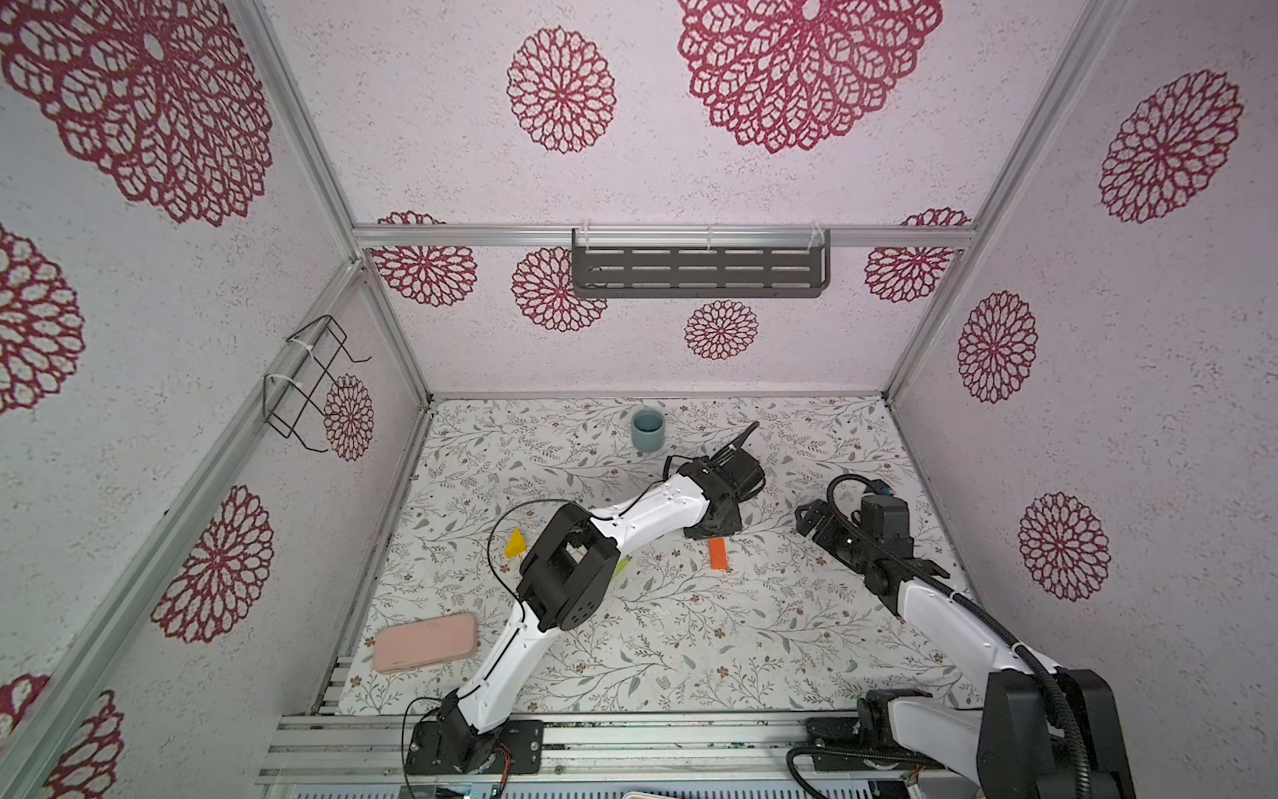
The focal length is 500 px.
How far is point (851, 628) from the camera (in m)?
0.87
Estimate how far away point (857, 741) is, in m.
0.75
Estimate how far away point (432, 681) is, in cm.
82.0
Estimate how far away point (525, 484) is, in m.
1.07
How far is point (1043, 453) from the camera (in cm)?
82.9
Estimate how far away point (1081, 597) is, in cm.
76.1
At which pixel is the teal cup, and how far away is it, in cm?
(647, 427), 111.1 cm
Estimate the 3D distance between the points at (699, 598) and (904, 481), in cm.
54.0
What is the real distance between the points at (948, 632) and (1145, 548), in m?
0.37
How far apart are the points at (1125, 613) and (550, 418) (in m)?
1.07
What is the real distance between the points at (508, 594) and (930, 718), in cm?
51.2
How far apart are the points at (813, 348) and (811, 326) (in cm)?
6.7
